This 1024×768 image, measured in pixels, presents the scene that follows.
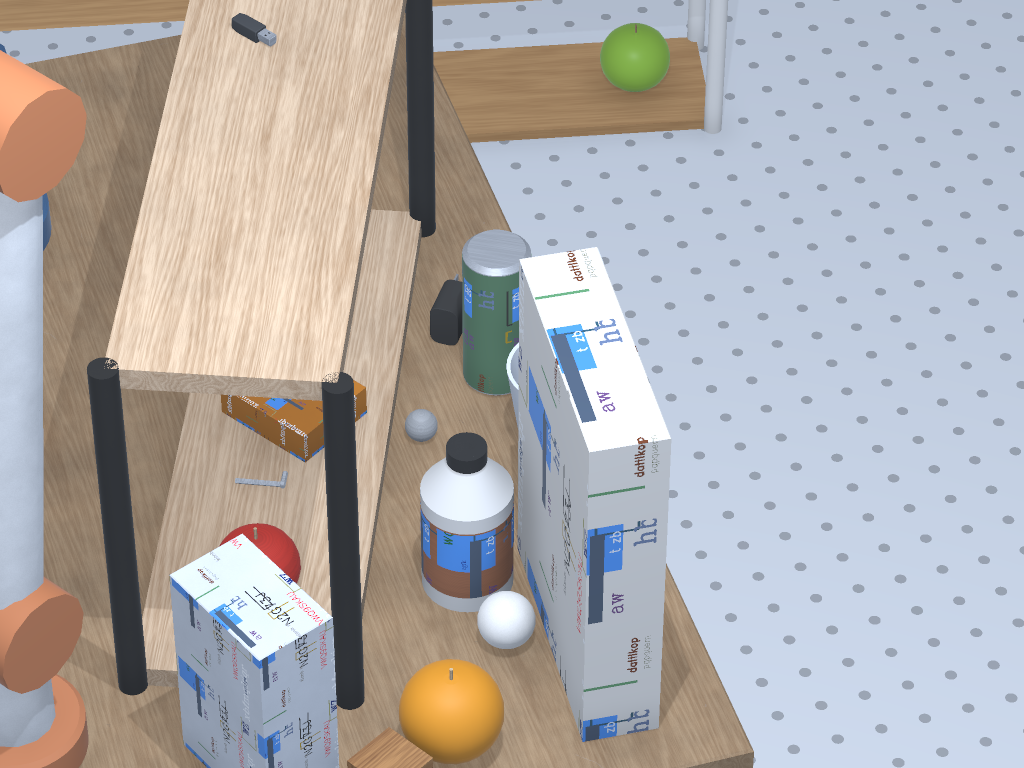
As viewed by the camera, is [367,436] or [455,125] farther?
[455,125]

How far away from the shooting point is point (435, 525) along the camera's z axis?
9.262 feet

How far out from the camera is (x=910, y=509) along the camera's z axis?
3997mm

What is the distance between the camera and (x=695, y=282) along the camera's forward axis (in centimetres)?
424.8

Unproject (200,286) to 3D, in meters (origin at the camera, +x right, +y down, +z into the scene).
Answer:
(-0.214, -0.067, 2.662)

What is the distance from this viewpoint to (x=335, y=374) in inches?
102.31

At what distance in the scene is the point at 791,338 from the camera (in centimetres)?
418.3

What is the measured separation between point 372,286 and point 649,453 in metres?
0.567

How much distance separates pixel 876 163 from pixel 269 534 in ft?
5.618

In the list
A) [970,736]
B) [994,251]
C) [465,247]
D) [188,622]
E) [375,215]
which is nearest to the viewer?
[188,622]

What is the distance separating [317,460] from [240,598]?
337 millimetres

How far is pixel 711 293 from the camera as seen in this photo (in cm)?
423.5

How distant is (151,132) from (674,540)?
916mm

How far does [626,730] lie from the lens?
2784 millimetres

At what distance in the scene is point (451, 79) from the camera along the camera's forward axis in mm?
4480

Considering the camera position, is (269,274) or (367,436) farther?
(367,436)

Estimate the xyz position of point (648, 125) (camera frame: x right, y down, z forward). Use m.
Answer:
(0.156, -0.295, 4.426)
